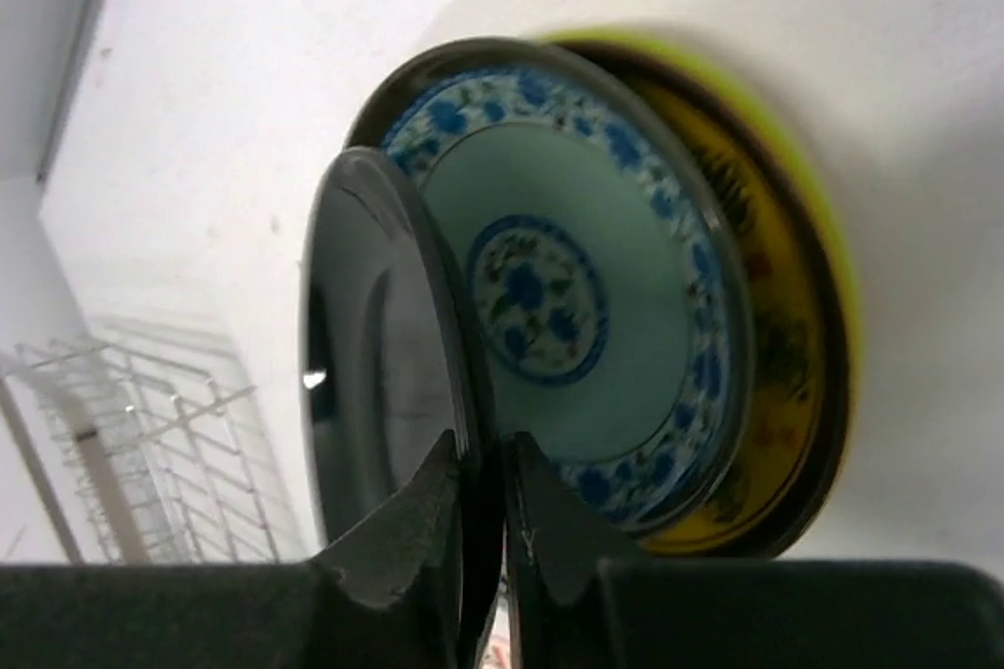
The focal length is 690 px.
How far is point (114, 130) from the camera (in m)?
0.496
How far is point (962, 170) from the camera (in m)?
0.135
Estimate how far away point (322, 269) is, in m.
0.228
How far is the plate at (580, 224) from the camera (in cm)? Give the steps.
True size ≈ 13.4 cm
Edges: (465, 40), (703, 499)
Size in the image = √((703 − 465)² + (499 − 40)²) = 517 px
Depth = focal length × true size / size in the image = 690 × 13.4 / 517 = 17.9 cm
